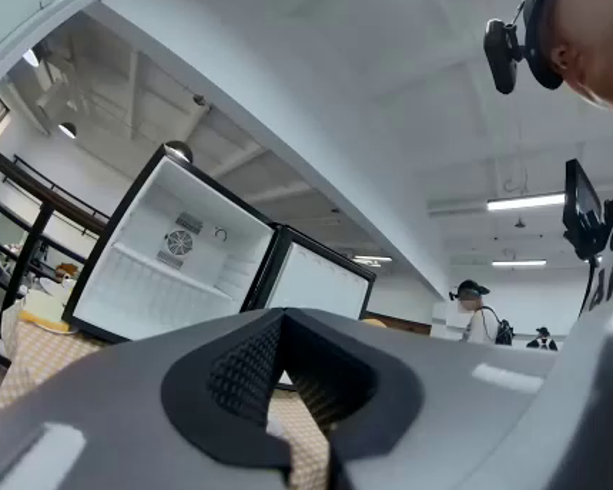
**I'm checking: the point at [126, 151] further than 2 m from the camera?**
Yep

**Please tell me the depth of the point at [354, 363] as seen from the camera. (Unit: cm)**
7.3 cm

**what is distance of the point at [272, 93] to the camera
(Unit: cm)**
151.4 cm

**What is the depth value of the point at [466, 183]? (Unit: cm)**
317.2 cm

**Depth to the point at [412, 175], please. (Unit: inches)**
137.4 in

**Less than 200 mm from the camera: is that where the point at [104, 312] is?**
Nope

